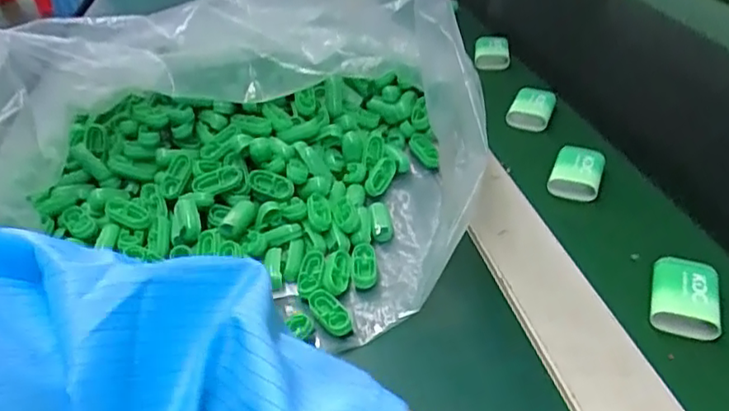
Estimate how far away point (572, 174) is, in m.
0.452
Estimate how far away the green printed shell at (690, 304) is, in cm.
34.9
